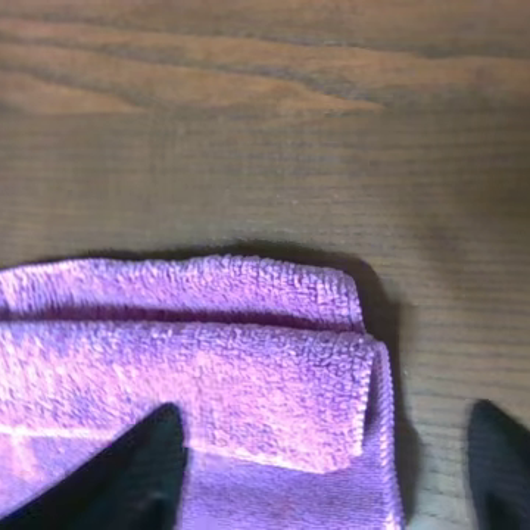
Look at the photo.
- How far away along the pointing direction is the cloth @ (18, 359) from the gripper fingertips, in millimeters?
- Approx. 95 mm.
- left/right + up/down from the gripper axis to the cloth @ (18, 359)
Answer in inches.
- 5.1 in to the left / 2.0 in down.
